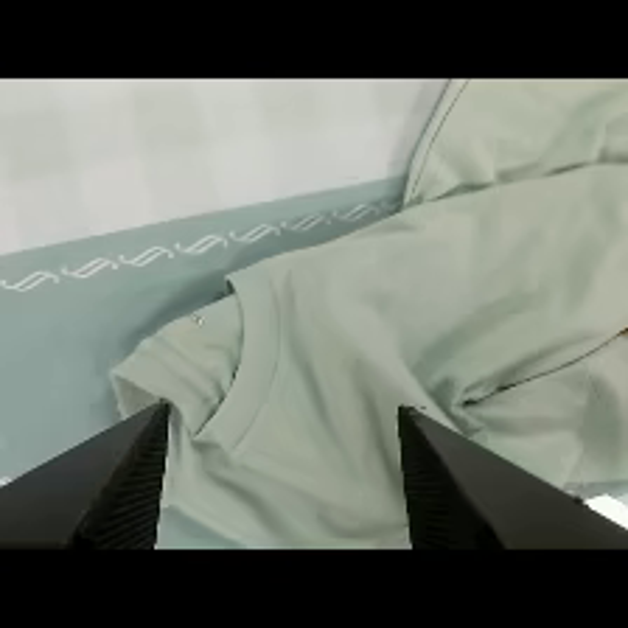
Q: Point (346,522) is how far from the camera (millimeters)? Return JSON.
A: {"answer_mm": 444}
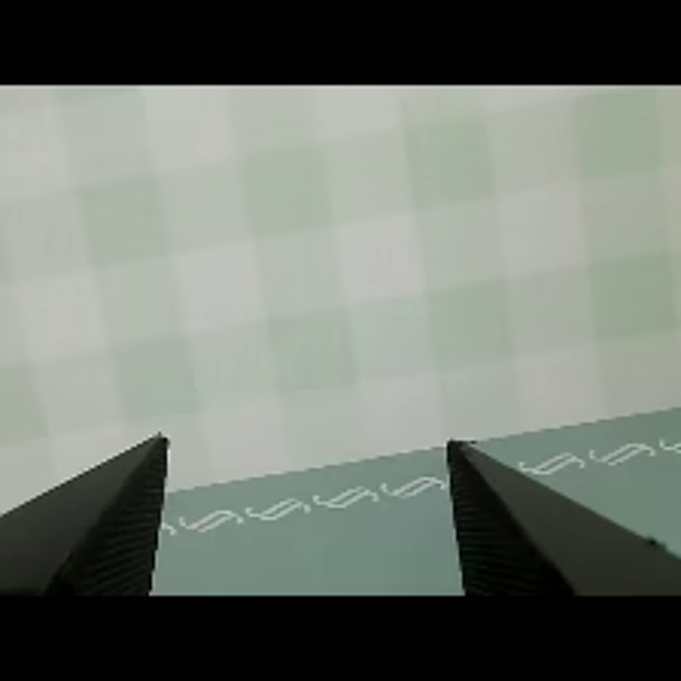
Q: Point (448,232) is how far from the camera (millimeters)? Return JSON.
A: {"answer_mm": 345}
